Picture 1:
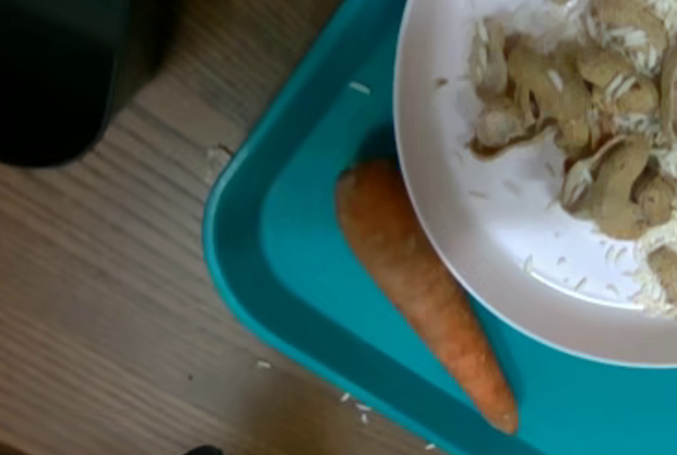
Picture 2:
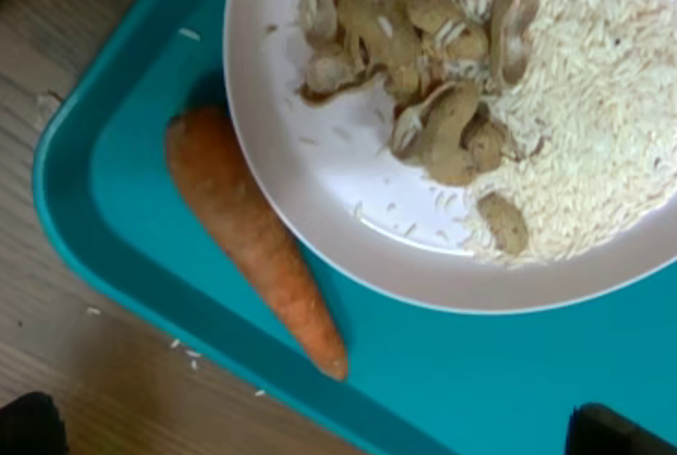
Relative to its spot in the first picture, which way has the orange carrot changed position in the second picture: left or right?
left
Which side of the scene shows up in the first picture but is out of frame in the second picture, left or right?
left
